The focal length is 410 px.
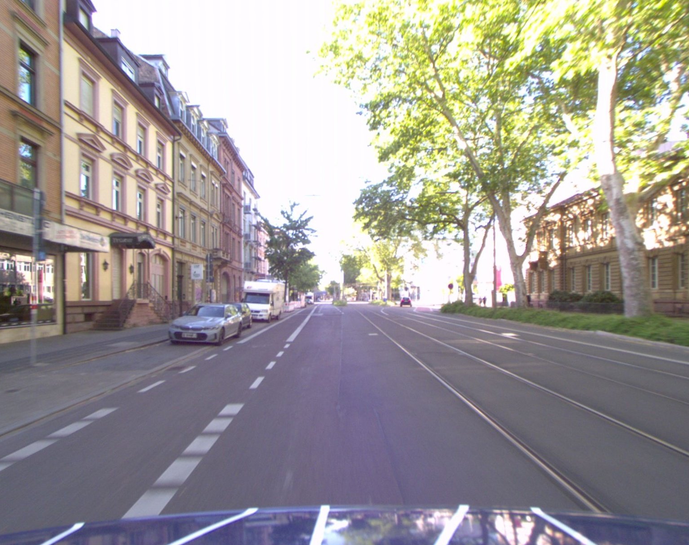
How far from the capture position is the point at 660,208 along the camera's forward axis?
96.7 feet

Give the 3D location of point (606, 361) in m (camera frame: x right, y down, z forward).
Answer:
(6.46, 2.23, 10.43)

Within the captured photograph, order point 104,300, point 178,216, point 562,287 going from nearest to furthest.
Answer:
1. point 104,300
2. point 178,216
3. point 562,287

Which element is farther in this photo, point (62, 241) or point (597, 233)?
point (597, 233)

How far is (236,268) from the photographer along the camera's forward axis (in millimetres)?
42993

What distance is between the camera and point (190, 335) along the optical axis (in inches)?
535

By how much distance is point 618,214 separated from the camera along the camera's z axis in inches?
640

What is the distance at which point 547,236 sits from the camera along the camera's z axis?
4392 centimetres

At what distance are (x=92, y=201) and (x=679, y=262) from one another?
34.5 metres

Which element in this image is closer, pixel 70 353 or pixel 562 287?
pixel 70 353

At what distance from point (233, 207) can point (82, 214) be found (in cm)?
2579

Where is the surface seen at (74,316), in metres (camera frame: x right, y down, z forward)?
(-10.93, 1.77, 15.88)

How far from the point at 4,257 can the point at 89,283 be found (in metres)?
4.25

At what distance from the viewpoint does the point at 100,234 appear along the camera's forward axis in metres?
18.1

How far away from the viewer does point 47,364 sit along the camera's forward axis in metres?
9.59

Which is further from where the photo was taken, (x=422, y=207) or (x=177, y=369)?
(x=422, y=207)

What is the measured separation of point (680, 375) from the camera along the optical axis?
865cm

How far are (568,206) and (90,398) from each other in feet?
142

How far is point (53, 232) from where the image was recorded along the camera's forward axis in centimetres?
1233

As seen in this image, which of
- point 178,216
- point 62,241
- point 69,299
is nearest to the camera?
point 62,241

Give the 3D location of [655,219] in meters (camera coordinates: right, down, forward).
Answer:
(21.78, -3.57, 30.40)

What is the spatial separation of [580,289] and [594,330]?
24.4 m

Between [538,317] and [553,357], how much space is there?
40.6ft
